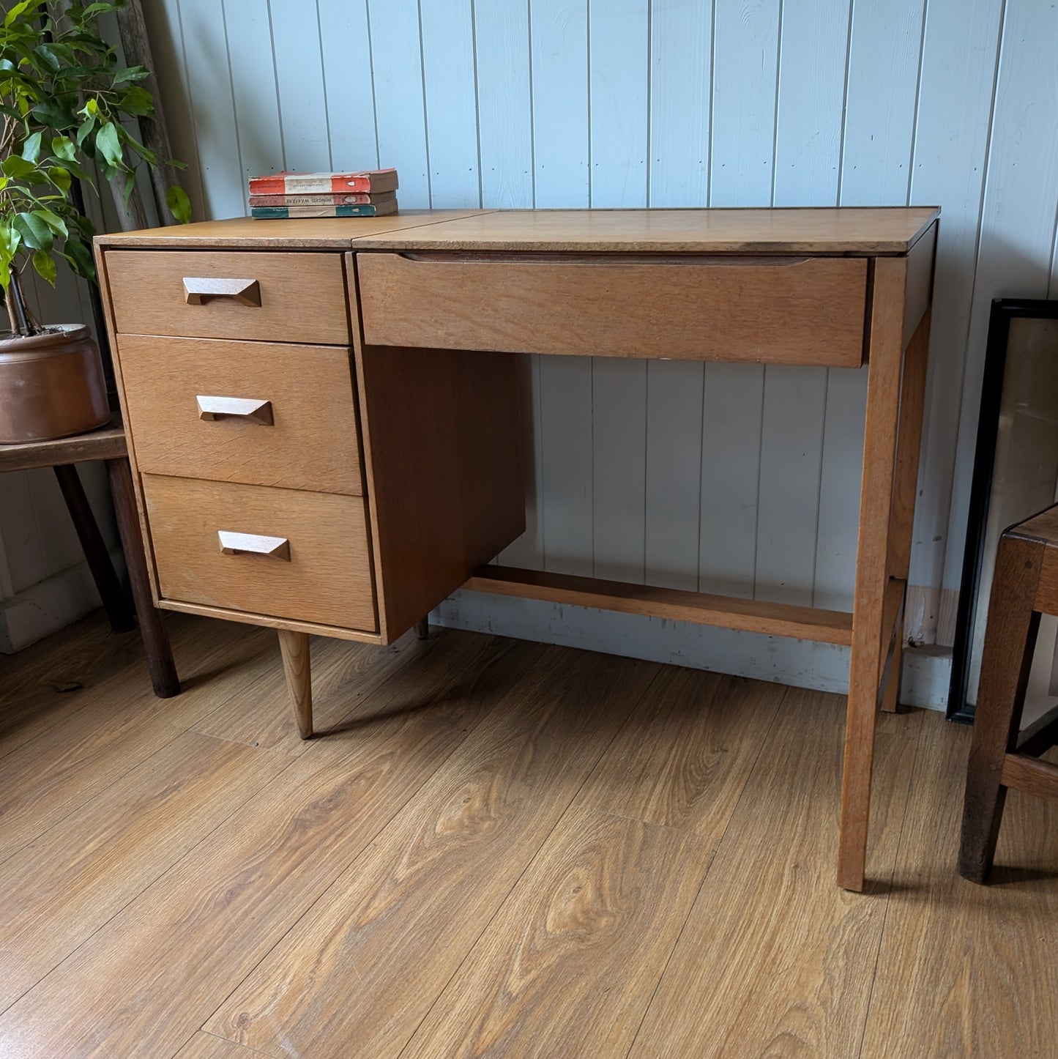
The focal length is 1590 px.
Question: Which one is closer up, the paperback book at <325, 199> or the tapered wooden leg at <872, 562>?
(A) the paperback book (B) the tapered wooden leg
Answer: B

Question: From the camera, how far is the red book at <325, 183>?
(A) 7 ft (B) 14 ft
Answer: A

Question: dist the paperback book at <325, 199> to the tapered wooden leg at <872, 562>? In feet, please. Round it.
Answer: 3 ft

Question: Which is farther away in this picture, the point at <870, 600> or the point at <39, 365>?
(A) the point at <870, 600> (B) the point at <39, 365>
Answer: B

Question: Work out how far the wooden desk is from the camera's viewpoint.
(A) 11 ft (B) 4 ft (C) 7 ft (D) 3 ft
Answer: C

